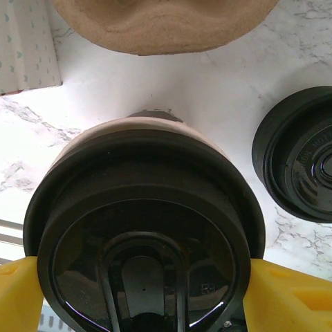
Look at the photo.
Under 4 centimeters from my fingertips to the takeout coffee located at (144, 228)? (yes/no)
yes
